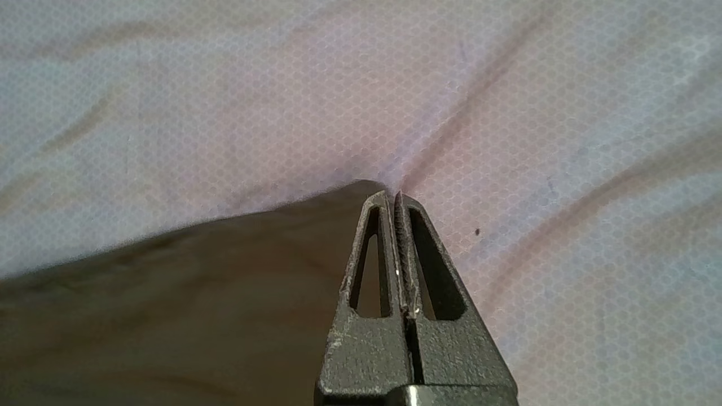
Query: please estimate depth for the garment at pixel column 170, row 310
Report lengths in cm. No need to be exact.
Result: Approx. 26 cm
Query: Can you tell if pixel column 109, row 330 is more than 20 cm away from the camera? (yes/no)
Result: Yes
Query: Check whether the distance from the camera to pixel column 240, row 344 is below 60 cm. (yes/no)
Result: Yes
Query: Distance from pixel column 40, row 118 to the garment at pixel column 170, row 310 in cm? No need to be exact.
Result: Approx. 22 cm
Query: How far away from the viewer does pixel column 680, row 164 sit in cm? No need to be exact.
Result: Approx. 25 cm
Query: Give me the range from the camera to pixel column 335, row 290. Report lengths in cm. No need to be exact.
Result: Approx. 25 cm
